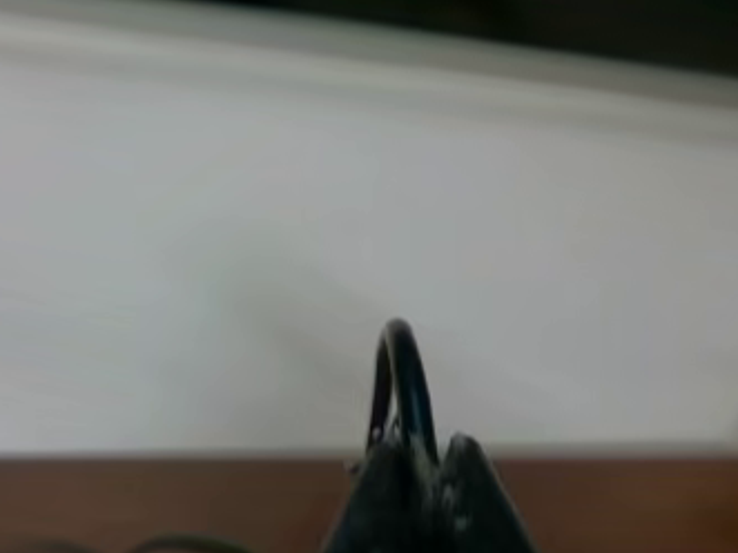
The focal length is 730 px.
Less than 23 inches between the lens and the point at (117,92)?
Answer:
yes
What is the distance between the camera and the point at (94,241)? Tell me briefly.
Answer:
Its depth is about 19.4 inches.
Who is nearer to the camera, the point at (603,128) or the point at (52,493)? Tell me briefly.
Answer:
The point at (603,128) is closer to the camera.
